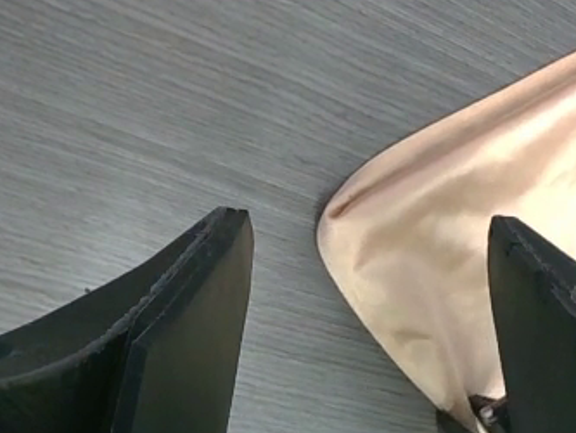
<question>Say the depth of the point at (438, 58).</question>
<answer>approximately 32 cm</answer>
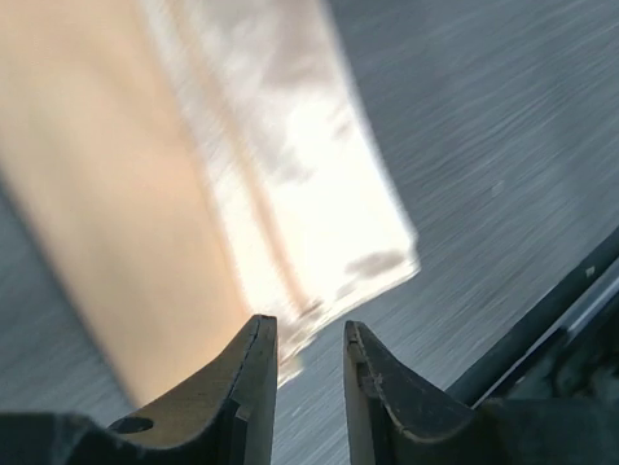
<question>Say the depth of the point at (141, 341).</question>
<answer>approximately 21 cm</answer>
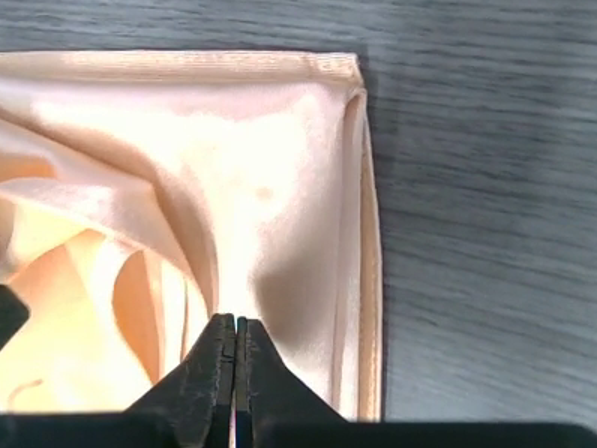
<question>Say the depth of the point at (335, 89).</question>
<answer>approximately 13 cm</answer>
